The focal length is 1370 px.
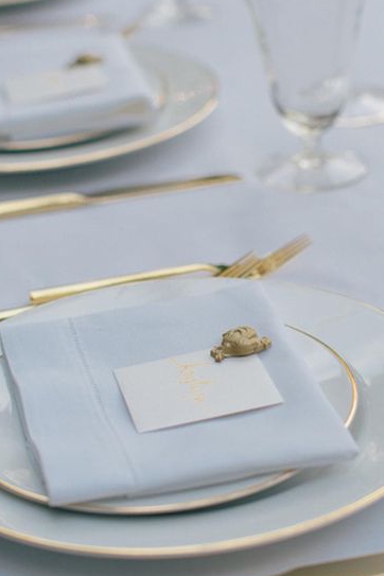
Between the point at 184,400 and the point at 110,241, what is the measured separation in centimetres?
31

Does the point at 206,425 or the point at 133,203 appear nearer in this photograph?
the point at 206,425

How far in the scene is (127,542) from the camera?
2.12ft

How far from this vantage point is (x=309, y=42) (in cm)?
100

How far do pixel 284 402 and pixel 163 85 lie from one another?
57cm

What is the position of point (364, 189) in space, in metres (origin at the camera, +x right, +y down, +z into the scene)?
(0.14, -0.08, 1.08)

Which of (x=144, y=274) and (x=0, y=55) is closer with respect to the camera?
(x=144, y=274)

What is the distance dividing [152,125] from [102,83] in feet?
0.20

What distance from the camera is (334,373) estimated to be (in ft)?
2.48

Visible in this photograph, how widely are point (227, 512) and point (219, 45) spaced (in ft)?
2.74

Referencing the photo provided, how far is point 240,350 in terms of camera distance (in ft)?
2.50

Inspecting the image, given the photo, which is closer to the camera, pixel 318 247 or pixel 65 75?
pixel 318 247

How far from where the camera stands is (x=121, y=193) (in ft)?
3.56

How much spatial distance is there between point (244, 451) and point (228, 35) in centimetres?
84

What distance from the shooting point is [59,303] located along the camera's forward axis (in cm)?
86

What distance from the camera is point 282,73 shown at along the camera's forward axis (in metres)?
1.04

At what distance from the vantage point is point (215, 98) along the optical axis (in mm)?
1183

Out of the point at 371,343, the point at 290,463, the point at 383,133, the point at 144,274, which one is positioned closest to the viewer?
the point at 290,463

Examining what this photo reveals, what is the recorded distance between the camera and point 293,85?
1.04 metres

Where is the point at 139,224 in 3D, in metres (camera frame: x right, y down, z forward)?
(-0.04, -0.05, 1.04)

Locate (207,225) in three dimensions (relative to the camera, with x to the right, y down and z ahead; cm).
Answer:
(1, -5, 103)

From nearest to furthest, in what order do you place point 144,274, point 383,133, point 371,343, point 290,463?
point 290,463, point 371,343, point 144,274, point 383,133

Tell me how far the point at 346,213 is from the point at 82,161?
0.22 m
